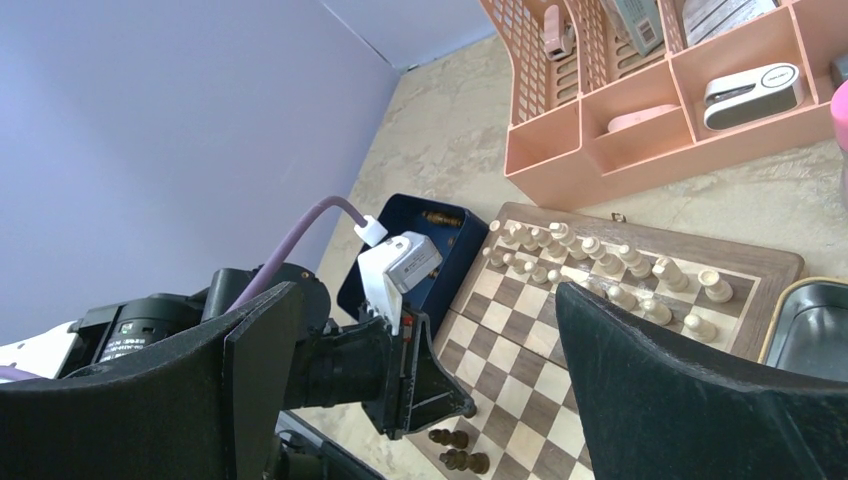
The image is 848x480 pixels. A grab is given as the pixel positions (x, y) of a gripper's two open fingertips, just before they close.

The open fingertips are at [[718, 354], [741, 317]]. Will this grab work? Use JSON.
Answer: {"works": false, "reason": "misses"}

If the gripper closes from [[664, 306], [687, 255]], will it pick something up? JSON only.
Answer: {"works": true}

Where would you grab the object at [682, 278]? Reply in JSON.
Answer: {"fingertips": [[664, 297], [685, 263]]}

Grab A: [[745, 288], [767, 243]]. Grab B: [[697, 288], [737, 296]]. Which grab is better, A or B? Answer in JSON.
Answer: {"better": "B", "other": "finger_hits_object"}

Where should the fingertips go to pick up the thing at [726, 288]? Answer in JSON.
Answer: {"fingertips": [[694, 302], [745, 277]]}

